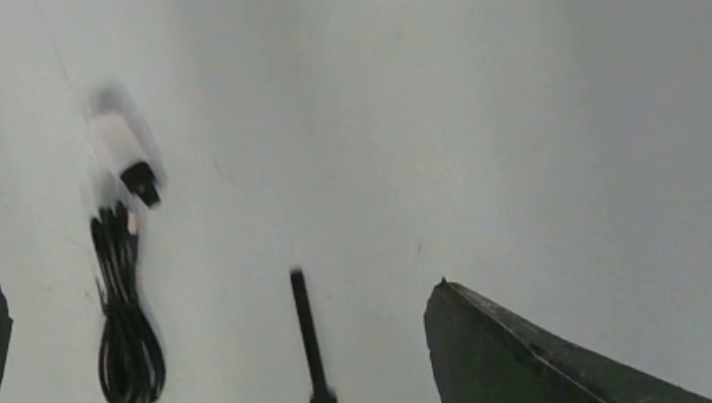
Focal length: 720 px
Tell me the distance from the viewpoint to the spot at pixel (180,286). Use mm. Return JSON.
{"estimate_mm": 368}
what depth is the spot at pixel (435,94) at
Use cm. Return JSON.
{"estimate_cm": 33.8}
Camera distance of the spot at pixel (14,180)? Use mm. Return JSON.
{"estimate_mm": 390}
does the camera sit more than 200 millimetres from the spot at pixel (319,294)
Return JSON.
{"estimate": true}
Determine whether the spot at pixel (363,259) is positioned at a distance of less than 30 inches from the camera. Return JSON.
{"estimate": true}
